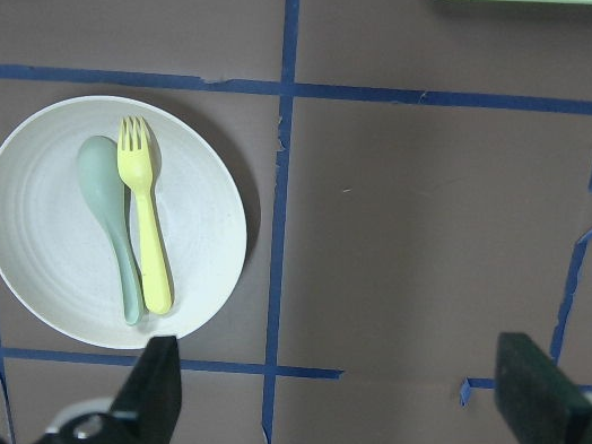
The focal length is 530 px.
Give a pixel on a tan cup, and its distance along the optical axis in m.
There isn't a tan cup in this view.
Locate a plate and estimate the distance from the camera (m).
(x=42, y=232), 0.42 m
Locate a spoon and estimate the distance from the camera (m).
(x=115, y=210), 0.40 m
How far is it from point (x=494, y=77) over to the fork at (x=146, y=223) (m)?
0.28 m
